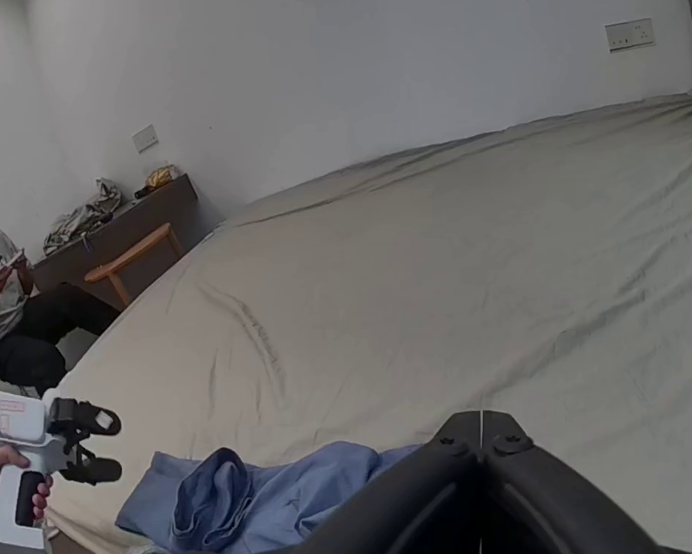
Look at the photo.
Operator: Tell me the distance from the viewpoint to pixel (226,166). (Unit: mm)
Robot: The depth is 1885 millimeters.
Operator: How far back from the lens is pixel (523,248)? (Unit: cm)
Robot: Close to 66.1 centimeters.
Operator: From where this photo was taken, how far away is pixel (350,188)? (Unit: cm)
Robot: It's 139.4 centimeters away.
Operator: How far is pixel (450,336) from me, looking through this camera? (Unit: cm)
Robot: 55.7 centimeters or so.
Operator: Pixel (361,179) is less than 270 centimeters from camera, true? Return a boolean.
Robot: true
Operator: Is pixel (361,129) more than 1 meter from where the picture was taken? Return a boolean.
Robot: true
